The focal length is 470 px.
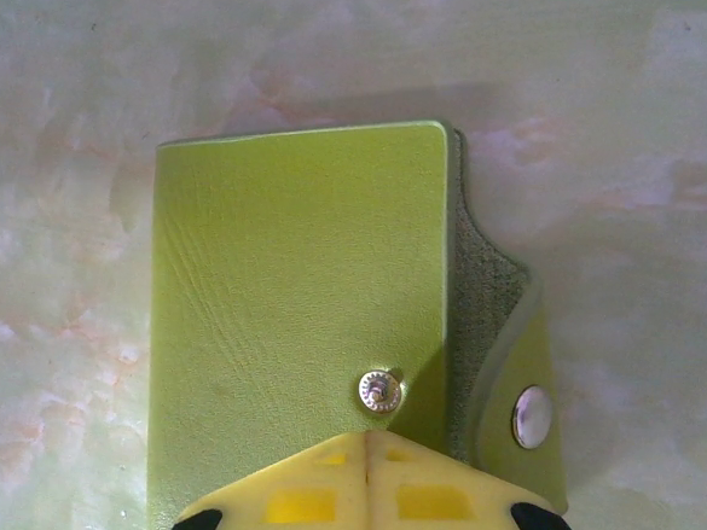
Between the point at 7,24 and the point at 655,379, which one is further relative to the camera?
the point at 7,24

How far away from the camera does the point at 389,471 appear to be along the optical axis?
0.241 ft

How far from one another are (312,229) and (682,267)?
0.071m

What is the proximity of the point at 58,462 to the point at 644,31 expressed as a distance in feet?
0.644

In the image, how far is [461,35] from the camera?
0.104 metres

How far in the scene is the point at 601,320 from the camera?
91 mm

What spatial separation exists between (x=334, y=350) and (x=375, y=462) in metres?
0.025

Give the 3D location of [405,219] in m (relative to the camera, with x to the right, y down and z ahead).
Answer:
(0.010, -0.009, 0.089)

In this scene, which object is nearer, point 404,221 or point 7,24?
point 404,221

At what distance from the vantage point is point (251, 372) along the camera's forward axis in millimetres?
103

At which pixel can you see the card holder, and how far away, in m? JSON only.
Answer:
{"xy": [294, 284], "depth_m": 0.098}

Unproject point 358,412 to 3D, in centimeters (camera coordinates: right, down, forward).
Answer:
(0.1, 3.0, 9.4)

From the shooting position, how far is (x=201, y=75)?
5.19 inches

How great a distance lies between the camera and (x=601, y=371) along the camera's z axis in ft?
0.299

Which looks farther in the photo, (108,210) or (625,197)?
(108,210)

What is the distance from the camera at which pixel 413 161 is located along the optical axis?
0.289 ft

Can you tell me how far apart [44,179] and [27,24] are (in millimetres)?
55

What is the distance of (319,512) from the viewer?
2.83 inches
